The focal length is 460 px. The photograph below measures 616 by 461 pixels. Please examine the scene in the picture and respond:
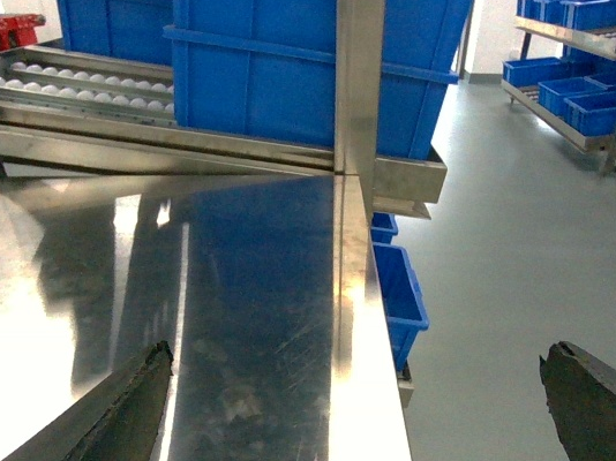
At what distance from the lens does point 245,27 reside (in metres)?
0.733

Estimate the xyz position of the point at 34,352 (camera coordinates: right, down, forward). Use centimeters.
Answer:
(-23.4, 10.4, 38.7)

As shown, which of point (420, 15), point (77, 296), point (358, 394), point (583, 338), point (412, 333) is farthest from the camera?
point (583, 338)

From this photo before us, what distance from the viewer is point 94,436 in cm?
7.3

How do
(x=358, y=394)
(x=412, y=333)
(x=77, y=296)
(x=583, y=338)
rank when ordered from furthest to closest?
(x=583, y=338), (x=412, y=333), (x=77, y=296), (x=358, y=394)

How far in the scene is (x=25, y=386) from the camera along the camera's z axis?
1.161 feet

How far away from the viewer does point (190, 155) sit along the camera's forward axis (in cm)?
76.2

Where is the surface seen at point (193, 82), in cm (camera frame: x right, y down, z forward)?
(-19.2, -24.9, 78.1)

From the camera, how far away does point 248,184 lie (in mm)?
710

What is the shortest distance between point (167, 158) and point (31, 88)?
433 mm

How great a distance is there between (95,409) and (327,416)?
27.5cm

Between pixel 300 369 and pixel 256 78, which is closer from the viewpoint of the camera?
pixel 300 369

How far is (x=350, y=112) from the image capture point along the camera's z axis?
0.692m

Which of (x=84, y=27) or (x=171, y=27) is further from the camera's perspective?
(x=84, y=27)

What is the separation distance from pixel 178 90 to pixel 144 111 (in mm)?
173

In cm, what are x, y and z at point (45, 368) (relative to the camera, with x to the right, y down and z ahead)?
(-21.5, 11.3, 37.1)

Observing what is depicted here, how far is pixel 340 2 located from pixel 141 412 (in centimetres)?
64.4

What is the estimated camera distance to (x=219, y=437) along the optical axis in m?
0.312

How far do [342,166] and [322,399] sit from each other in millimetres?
458

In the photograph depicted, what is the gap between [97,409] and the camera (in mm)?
78

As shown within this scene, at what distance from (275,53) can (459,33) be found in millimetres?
286

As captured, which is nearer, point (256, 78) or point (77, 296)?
point (77, 296)

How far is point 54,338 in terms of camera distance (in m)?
0.402
